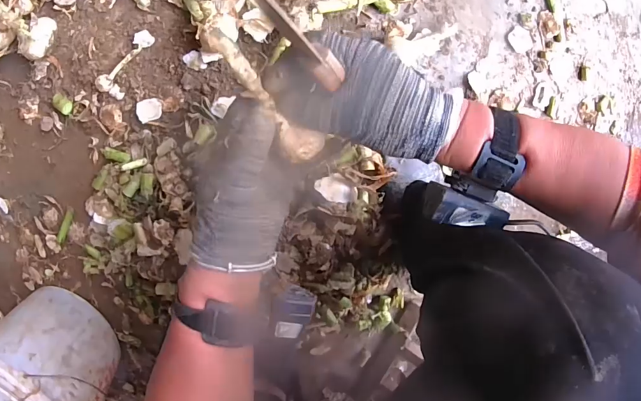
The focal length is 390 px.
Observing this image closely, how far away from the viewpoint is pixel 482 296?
8.44 inches

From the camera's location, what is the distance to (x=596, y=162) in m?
0.231

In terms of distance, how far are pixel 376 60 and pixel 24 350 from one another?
0.575 meters

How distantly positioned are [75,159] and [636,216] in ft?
2.130

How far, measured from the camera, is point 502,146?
0.250 m

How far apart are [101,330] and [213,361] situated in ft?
1.418

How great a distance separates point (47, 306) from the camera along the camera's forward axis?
0.528 m

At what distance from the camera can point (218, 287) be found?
0.921ft

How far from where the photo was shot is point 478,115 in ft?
0.840

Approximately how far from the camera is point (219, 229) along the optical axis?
10.66 inches

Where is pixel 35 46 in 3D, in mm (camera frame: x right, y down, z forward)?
(-369, -204, 382)

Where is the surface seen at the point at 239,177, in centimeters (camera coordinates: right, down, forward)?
(-5.5, -1.6, 26.4)

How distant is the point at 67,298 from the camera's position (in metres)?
0.557

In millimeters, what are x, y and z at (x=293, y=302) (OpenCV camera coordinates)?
(-20, 77, 289)

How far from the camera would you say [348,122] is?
0.869 ft
